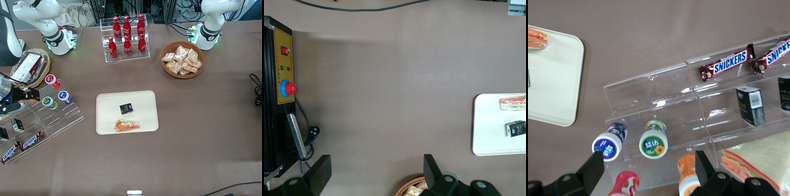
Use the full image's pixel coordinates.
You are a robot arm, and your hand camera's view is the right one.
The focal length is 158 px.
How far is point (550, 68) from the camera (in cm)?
45.1
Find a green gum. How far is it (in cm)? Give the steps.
Pixel: (653, 142)
Opposite edges: (640, 139), (666, 139)
Size in the image = 666 - 640 = 26 px
True size ≈ 5.2 cm
Distance = focal length × true size / size in the image = 158 × 5.2 / 26 = 31.6 cm
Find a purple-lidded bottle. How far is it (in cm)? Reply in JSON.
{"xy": [609, 143], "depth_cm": 30.2}
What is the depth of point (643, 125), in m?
0.47
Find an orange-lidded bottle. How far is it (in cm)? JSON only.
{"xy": [688, 173], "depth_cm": 26.8}
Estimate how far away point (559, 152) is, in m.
0.50
